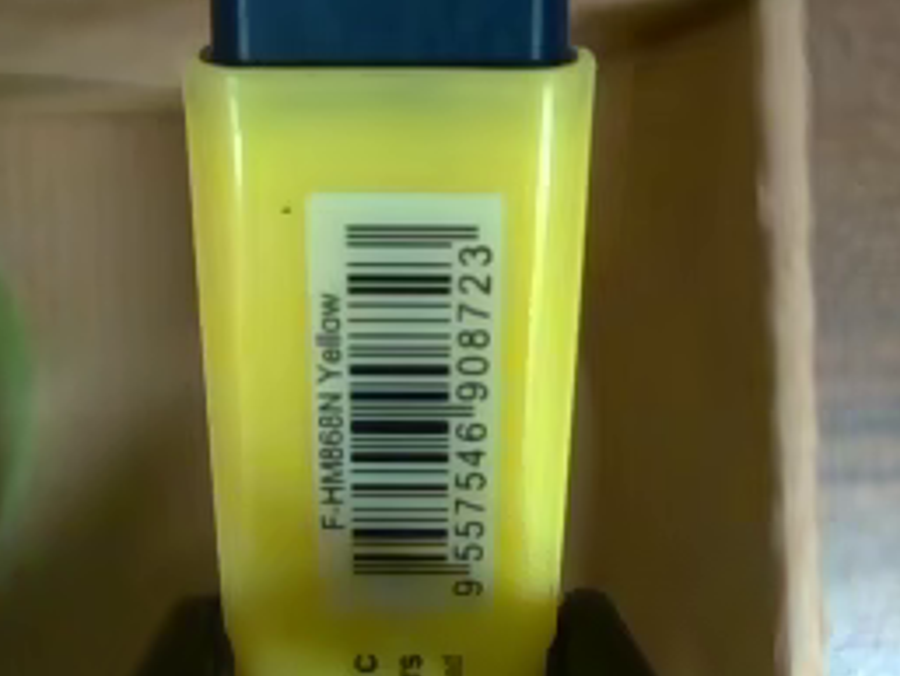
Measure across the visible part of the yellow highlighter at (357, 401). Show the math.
Physical size ≈ 2.4 cm
Opposite edges: (208, 401), (569, 401)
Apparent size = 569 - 208 = 361 px
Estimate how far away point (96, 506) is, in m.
0.190
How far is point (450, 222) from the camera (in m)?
0.069
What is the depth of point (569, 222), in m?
0.070
